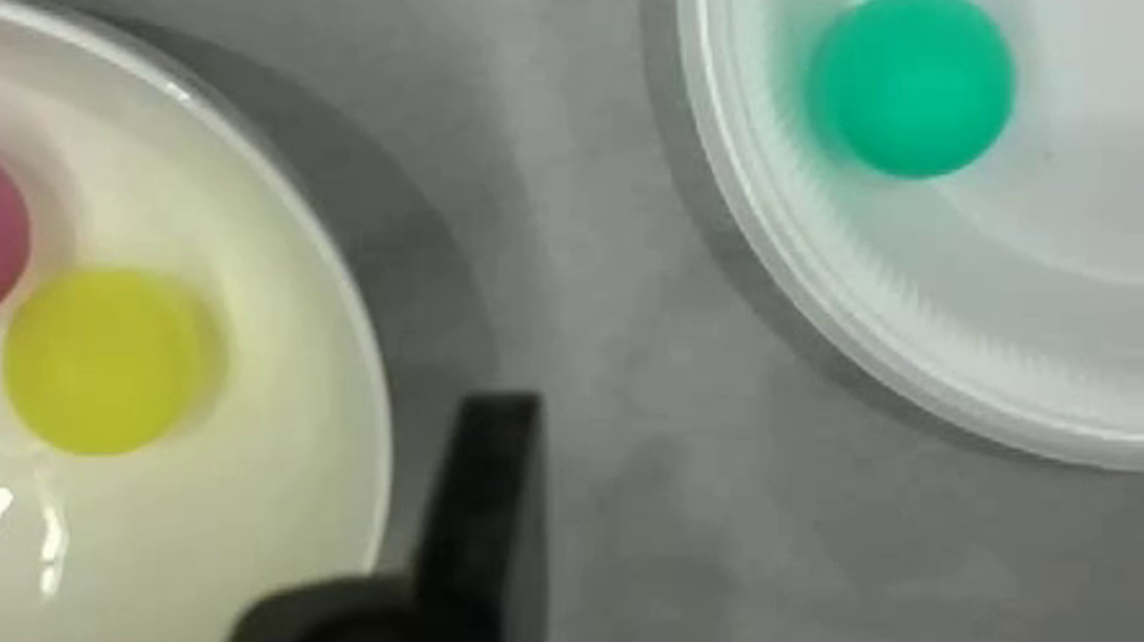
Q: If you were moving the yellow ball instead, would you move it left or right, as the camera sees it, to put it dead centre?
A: Right
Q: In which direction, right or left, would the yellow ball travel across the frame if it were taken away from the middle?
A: Left
